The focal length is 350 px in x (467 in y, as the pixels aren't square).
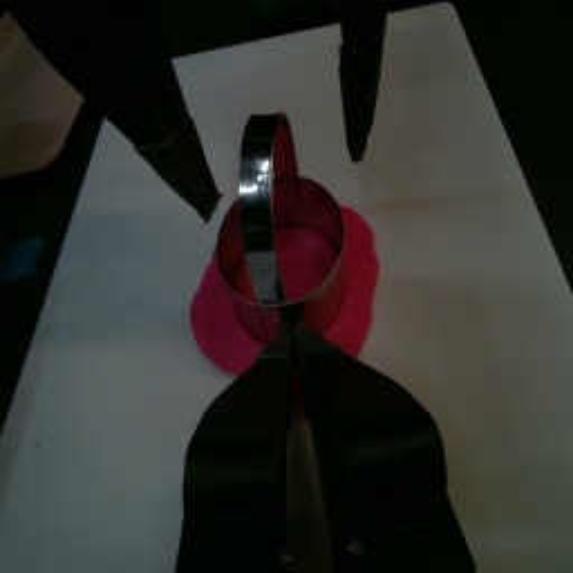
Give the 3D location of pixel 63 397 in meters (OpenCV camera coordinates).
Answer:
(-0.118, 0.043, 0.183)

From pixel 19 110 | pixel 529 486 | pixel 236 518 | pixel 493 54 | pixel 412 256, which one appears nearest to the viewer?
pixel 236 518

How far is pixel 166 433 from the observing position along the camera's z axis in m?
0.17

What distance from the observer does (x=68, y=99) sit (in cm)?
30.6

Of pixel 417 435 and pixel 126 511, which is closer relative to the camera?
pixel 417 435

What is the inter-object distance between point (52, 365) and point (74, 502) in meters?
0.06

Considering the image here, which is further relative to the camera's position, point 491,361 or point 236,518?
point 491,361

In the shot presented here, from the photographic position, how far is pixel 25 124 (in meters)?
0.30

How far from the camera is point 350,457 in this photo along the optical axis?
72mm

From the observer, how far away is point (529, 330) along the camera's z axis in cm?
15.7

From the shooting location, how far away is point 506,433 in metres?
0.14

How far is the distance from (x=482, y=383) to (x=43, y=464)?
0.21m

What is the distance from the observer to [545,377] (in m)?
0.15

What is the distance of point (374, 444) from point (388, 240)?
13.0 centimetres

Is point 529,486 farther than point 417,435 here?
Yes

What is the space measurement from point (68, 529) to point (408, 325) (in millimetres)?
170

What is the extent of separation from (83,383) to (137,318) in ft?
0.12

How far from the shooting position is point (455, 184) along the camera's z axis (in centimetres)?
19.8

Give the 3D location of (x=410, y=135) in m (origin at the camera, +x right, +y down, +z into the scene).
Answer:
(0.079, -0.072, 0.220)

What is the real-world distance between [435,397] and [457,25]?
22.1 cm

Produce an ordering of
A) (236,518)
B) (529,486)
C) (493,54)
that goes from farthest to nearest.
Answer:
(493,54) > (529,486) > (236,518)

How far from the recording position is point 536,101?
0.21 meters

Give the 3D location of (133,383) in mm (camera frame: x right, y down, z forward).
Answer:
(-79, 37, 180)
